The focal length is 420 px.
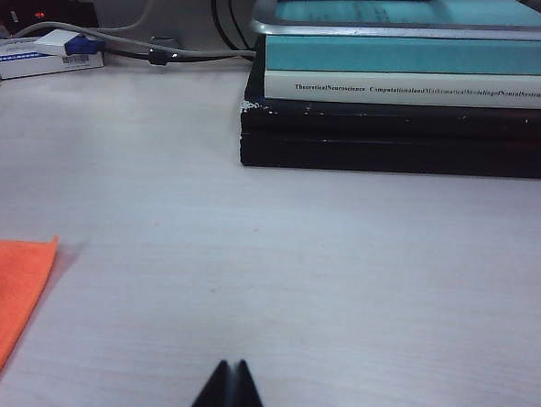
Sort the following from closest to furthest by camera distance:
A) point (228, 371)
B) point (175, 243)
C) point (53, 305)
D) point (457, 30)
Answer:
point (228, 371) < point (53, 305) < point (175, 243) < point (457, 30)

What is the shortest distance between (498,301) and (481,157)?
0.144 meters

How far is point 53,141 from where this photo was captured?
0.402m

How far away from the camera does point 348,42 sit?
34.9 centimetres

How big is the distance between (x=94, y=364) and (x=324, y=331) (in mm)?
124

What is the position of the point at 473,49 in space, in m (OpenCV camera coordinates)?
(0.169, -0.127, 0.348)

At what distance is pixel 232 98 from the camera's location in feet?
1.591

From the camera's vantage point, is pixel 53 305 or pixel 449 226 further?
pixel 449 226

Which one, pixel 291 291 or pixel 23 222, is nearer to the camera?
pixel 291 291

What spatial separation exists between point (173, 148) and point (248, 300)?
195 millimetres

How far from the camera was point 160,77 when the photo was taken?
53.2cm

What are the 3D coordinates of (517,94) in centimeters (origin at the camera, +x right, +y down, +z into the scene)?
(20.7, -9.1, 35.1)

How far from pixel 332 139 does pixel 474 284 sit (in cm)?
15.7

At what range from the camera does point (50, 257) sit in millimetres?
277

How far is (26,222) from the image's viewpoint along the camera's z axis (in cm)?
30.8

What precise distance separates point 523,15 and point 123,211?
0.401 meters

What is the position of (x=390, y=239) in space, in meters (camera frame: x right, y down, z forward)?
(0.085, 0.026, 0.296)

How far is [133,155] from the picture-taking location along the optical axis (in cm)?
38.3

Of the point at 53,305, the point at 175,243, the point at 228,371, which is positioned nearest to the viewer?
the point at 228,371

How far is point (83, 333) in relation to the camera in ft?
0.765

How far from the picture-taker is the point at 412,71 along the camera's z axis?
1.168 ft

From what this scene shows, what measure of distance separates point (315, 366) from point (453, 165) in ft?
0.740

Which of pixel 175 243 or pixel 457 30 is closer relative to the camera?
pixel 175 243
